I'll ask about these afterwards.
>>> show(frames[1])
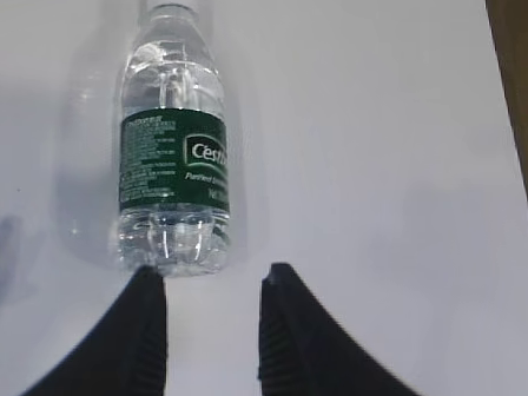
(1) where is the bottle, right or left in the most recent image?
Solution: Left.
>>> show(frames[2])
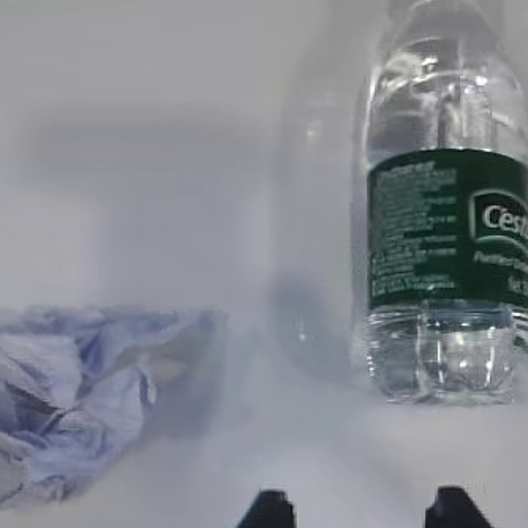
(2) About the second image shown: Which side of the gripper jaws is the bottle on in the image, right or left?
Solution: Right.
